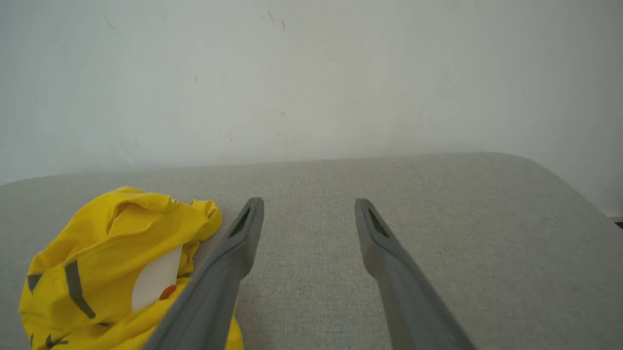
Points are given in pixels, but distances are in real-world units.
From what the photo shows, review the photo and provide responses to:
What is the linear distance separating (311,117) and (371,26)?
0.185 metres

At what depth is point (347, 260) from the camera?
233mm

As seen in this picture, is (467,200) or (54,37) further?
(54,37)

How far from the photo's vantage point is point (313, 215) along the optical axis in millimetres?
289

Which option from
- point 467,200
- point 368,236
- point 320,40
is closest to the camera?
point 368,236

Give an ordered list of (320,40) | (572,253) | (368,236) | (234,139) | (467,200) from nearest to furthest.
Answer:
(368,236) → (572,253) → (467,200) → (320,40) → (234,139)

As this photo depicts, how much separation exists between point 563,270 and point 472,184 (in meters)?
0.134

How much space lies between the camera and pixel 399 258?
74 millimetres

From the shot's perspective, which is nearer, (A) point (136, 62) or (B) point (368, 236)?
(B) point (368, 236)

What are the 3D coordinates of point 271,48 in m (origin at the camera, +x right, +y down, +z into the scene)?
(-0.063, -0.214, 0.409)

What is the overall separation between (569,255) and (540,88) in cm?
34.3

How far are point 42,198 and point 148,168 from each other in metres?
0.216

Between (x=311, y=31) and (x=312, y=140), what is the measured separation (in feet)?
0.669

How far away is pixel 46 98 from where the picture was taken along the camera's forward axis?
489 mm

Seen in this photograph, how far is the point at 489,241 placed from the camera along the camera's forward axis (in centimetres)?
24.2

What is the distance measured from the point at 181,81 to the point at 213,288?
19.17 inches

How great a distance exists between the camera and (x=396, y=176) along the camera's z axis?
1.143 feet

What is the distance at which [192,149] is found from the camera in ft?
1.793

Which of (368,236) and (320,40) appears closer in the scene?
(368,236)

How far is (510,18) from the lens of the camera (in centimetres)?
35.5

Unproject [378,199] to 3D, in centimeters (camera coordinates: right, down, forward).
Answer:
(8.8, 3.2, 30.5)

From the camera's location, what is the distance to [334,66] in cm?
42.0

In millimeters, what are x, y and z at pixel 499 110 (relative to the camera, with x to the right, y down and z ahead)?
(361, -122, 443)
